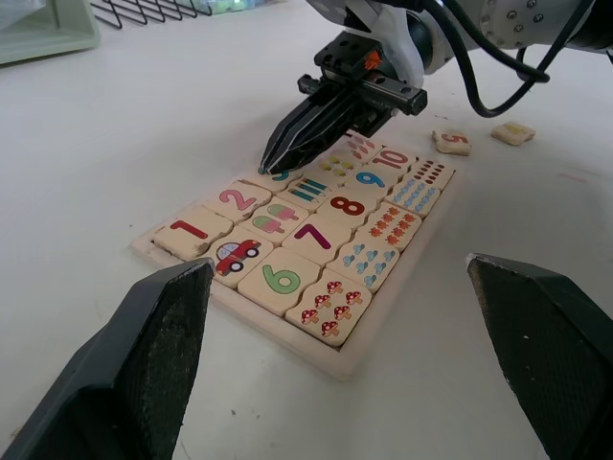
Determine the distance from the spot at <385, 89> to the yellow tile located at <512, 130>. Report lengths in centimeters. Roughly is fine. Number only.
18
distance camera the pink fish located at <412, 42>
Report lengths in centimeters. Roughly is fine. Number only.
Not in this picture
In the actual world, the spot at <348, 137> is how far from the spot at <135, 296>? Report lengths in centimeters. Roughly is fine. Number only.
26
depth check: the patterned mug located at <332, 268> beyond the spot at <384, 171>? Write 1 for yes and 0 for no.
Not found
